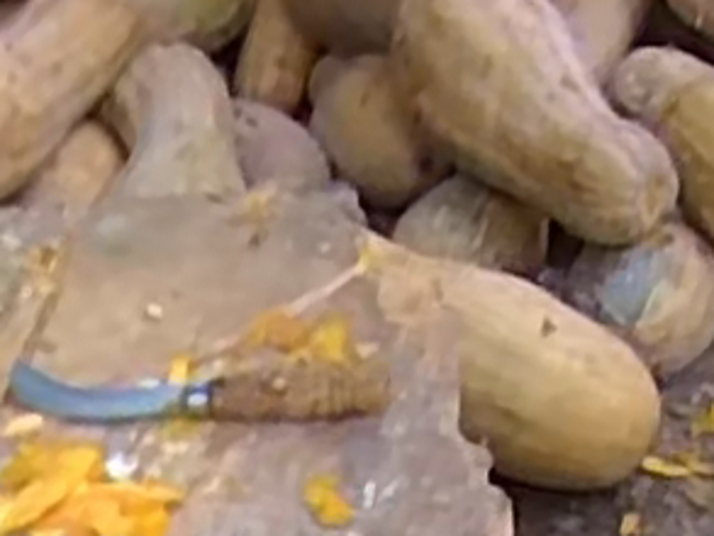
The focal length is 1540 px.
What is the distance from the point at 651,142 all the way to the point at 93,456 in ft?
1.592

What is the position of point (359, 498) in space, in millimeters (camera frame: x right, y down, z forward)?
(1, 97, 649)

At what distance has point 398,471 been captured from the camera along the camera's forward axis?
2.150 feet

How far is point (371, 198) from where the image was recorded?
1.275 meters

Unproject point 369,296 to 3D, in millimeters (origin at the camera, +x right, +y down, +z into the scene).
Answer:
(6, 14, 751)

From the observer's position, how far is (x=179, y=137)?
115.1 cm

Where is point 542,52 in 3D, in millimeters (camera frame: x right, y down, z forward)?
(128, -148, 1054)

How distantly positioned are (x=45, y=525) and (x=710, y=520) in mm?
498

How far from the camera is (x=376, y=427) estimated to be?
68.4 centimetres

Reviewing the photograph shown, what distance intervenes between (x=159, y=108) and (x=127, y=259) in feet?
1.206

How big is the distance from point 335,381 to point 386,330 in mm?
64

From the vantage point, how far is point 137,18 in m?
1.250

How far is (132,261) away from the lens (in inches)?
31.27

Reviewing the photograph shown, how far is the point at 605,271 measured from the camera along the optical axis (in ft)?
3.447

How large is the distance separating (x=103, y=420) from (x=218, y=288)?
0.109m

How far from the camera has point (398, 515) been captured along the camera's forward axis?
635mm

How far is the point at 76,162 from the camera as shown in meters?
1.166
